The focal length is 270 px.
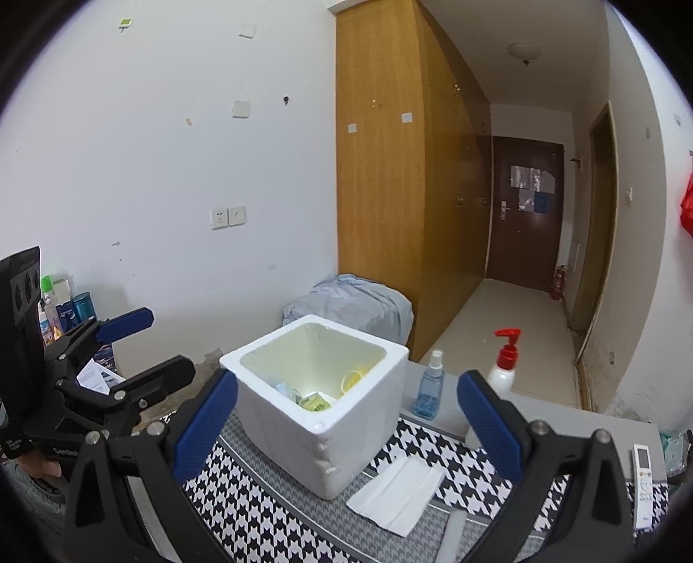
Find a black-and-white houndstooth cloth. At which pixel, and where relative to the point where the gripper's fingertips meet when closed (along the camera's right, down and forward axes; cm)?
(438, 451), offset (13.8, 20.2, 20.8)

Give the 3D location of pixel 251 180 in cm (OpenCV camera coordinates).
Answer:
(-45.1, -54.4, 112.2)

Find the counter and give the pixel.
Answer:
(563,416)

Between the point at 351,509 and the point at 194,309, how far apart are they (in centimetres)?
106.9

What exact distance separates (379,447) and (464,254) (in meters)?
2.19

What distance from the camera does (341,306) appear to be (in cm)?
141.2

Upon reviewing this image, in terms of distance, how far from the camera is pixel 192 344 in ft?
3.50

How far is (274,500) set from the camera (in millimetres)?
263

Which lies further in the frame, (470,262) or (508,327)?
(470,262)

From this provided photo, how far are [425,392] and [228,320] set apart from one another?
1073 mm

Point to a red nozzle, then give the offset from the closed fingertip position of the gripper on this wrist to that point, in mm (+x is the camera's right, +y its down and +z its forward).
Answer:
[508,354], offset (205, 39, 158)

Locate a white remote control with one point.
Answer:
(643, 485)

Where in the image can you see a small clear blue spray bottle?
(429, 390)

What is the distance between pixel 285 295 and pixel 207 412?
1.42 m

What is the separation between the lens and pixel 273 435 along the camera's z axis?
0.27 m

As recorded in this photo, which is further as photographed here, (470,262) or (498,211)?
(498,211)

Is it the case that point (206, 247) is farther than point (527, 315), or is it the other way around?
point (527, 315)

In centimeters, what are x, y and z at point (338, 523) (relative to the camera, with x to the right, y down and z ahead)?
(-1.0, 28.1, 23.6)

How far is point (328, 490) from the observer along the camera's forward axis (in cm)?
25.1

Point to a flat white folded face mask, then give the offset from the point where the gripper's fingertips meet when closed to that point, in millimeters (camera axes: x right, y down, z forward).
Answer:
(396, 492), offset (64, 219, 140)

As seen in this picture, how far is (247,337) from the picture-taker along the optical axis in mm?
1318

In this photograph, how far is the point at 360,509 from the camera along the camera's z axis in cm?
24.7

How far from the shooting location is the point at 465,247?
2199 millimetres
